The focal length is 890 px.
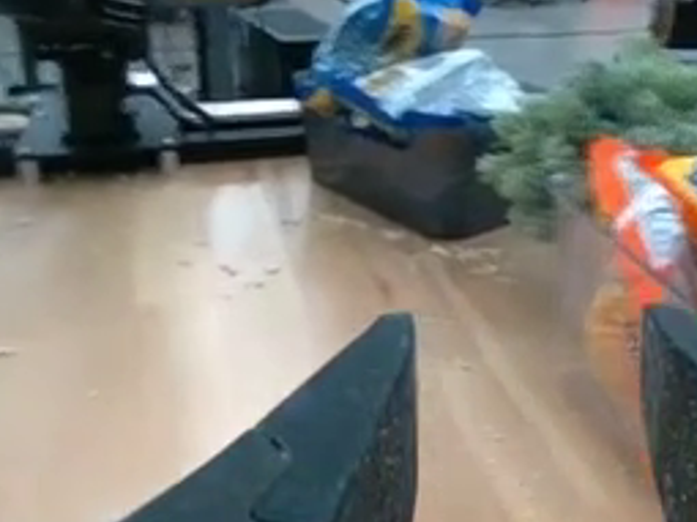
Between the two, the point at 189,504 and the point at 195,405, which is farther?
the point at 195,405

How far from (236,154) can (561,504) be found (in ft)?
1.57

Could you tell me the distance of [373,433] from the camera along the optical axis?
0.07 metres

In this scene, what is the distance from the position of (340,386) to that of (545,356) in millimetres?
384

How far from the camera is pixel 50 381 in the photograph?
0.44 m

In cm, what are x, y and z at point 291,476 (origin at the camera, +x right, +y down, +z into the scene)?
(-0.4, 1.6, 6.7)

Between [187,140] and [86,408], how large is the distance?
0.36 meters

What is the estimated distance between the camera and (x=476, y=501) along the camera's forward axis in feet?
1.16

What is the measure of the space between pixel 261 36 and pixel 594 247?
248.3 centimetres

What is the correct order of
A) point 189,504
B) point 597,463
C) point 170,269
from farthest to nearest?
point 170,269 > point 597,463 > point 189,504

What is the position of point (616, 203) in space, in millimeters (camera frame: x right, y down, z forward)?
(115, -25, 370)

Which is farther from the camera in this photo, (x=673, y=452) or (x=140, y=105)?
(x=140, y=105)

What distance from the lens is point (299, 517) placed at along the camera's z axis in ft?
0.20

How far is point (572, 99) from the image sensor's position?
1.513ft

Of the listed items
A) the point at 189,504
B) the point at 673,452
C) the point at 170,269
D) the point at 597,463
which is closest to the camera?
the point at 189,504

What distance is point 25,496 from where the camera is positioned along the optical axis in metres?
0.37

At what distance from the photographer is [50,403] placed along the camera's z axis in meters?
0.43

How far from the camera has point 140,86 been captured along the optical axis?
77.7 cm

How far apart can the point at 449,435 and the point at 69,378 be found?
0.19 m

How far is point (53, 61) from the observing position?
71.7cm

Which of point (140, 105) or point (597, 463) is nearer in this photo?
point (597, 463)

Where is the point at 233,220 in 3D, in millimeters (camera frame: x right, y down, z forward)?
(-77, -29, 624)

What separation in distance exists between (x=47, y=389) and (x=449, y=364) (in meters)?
0.19
